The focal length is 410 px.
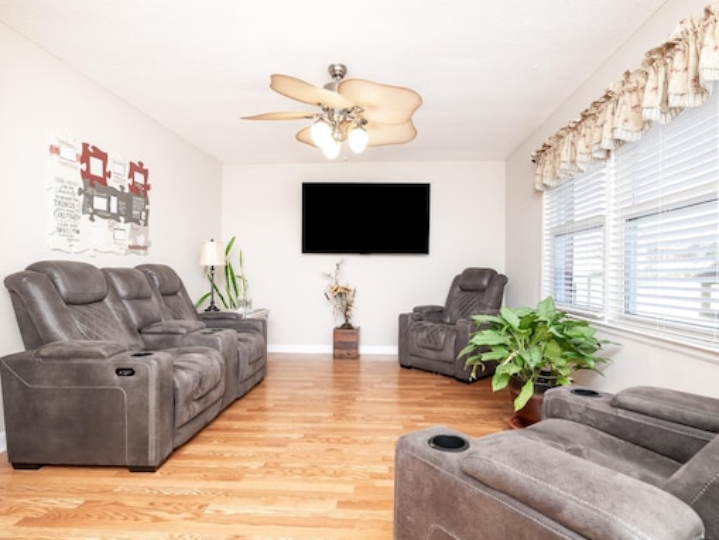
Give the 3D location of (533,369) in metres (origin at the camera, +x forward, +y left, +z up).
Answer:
(2.53, -1.08, -0.61)

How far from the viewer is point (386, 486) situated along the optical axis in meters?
1.99

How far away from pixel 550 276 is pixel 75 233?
385cm

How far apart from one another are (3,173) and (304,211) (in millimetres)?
3044

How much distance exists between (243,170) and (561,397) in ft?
15.6

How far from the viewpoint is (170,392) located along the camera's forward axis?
7.47 ft

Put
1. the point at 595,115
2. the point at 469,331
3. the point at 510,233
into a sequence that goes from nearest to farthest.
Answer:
the point at 595,115 → the point at 469,331 → the point at 510,233

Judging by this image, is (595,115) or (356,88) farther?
(595,115)

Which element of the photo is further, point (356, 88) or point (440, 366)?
point (440, 366)

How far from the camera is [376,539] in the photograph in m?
1.62

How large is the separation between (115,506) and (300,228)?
379 cm

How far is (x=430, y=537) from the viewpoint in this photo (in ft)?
3.42

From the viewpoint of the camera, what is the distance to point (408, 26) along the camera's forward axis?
228 cm

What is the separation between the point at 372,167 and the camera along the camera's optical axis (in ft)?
16.9

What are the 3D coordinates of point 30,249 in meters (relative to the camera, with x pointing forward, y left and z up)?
(2.60, 2.03, 0.13)

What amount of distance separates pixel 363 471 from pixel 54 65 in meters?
3.21

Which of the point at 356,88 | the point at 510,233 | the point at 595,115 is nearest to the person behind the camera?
the point at 356,88

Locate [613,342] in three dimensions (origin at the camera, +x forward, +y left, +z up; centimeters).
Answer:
(254, -160, -45)

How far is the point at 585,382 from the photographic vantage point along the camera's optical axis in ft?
9.77

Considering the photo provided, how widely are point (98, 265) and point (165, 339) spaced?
0.81m

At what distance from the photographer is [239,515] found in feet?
5.87

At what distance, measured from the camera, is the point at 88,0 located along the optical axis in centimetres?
216

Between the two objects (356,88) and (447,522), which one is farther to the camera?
(356,88)
